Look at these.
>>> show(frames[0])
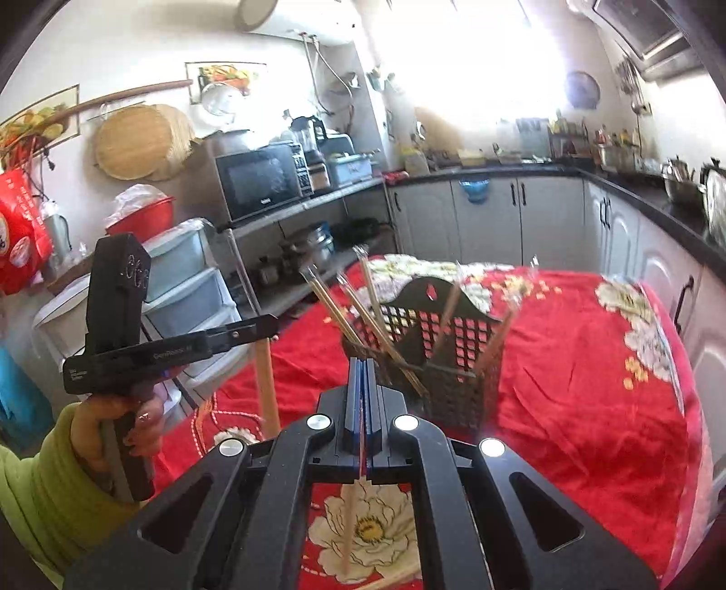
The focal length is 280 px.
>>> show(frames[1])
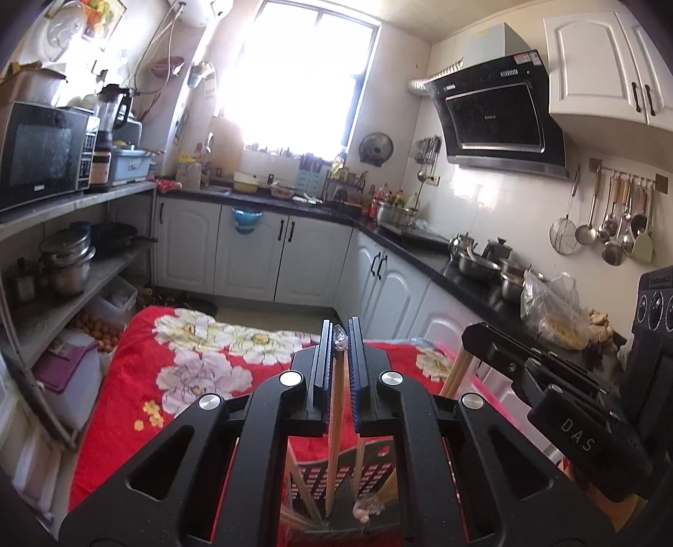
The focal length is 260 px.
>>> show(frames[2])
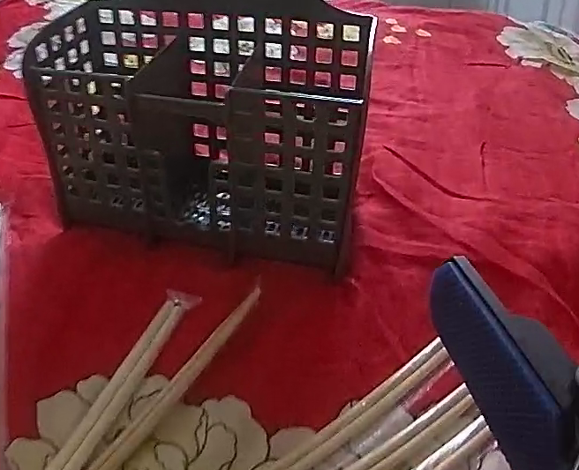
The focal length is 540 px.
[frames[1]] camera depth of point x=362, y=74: 1.84m
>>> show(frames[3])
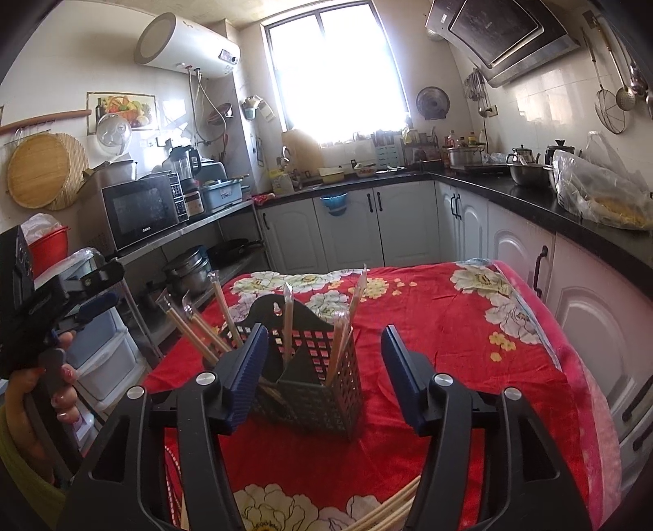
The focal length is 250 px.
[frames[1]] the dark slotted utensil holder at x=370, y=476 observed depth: 0.21m
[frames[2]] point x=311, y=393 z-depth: 0.24m
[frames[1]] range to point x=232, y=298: 1.60m
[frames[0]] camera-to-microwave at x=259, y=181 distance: 0.98m
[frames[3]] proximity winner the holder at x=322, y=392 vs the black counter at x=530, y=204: The holder
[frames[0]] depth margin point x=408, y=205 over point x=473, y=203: 0.27m
